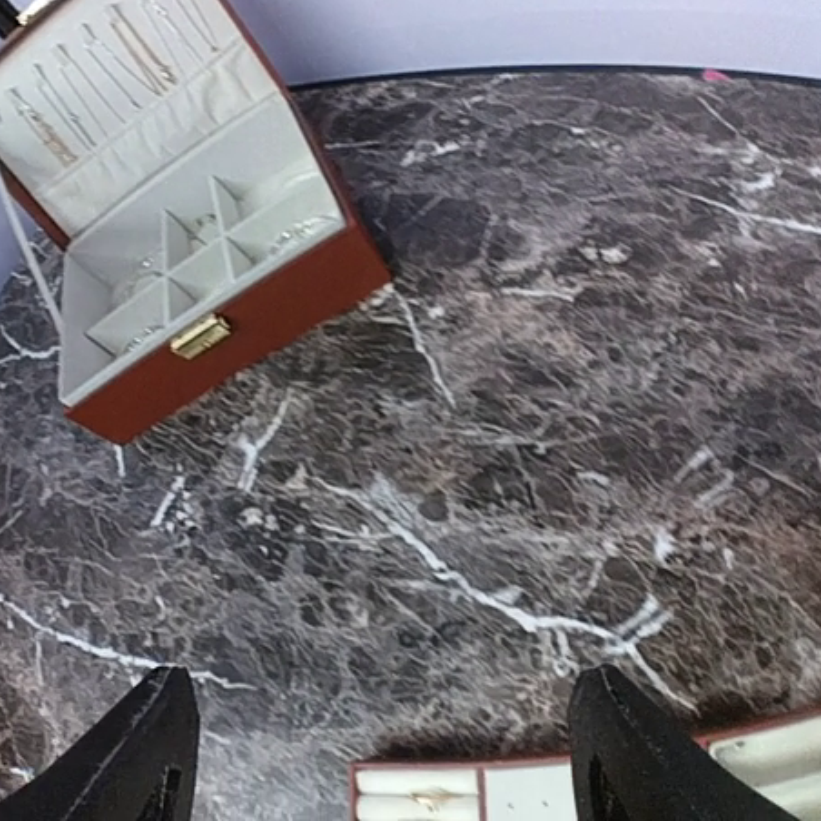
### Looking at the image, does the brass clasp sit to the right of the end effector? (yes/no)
No.

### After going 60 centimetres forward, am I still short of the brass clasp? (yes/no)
No.

